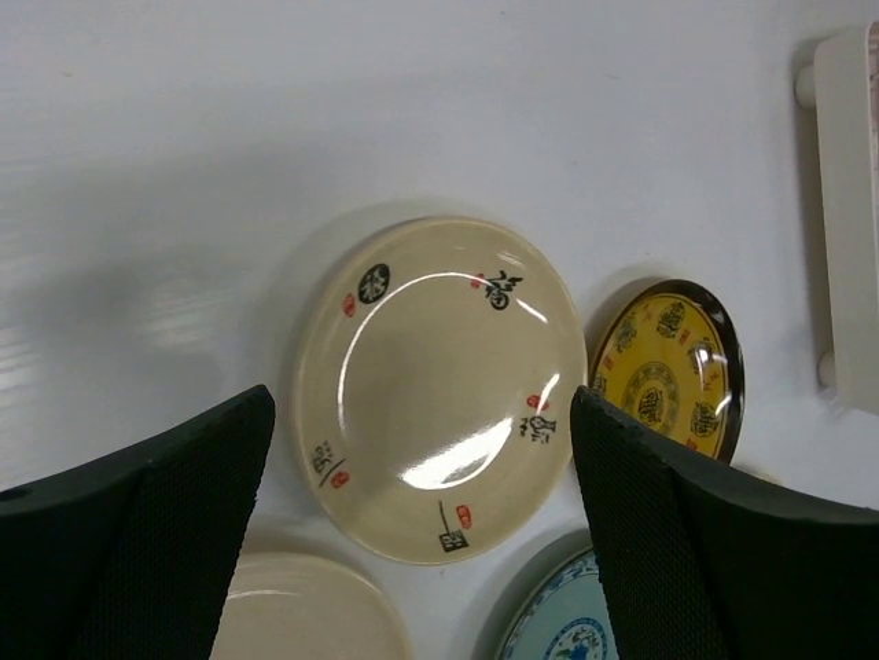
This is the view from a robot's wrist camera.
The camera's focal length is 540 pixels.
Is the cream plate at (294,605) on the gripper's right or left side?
left
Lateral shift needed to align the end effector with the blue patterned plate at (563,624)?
right: 8 cm
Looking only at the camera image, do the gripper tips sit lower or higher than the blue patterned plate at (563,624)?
higher
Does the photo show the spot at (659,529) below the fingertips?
yes
